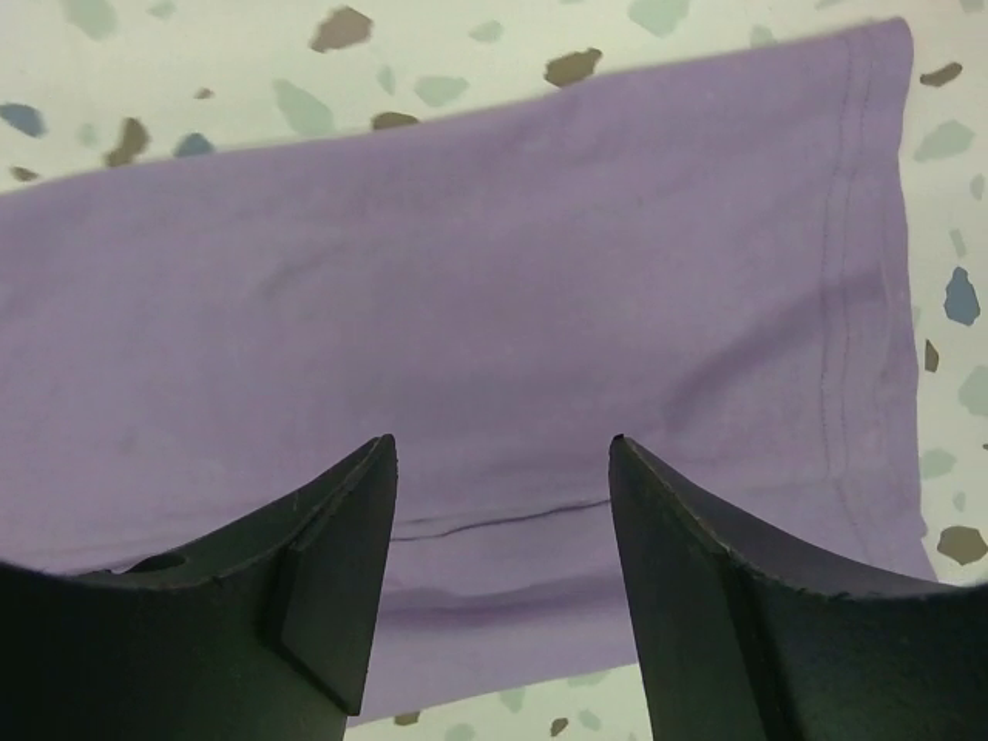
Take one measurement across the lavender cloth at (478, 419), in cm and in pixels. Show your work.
Physical span ≈ 21.9 cm
Edge pixels: (422, 125), (528, 682)
Span in pixels = √((528 - 422)² + (682 - 125)²) = 567 px
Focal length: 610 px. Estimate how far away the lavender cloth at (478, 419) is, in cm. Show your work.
Depth = focal length · physical span / span in pixels = 610 · 21.9 / 567 = 23.6 cm
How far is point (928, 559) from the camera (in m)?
0.24
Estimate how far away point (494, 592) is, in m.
0.24
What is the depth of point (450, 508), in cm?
23.4
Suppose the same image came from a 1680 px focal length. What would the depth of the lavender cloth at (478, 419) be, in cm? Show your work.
Depth = focal length · physical span / span in pixels = 1680 · 21.9 / 567 = 64.9 cm
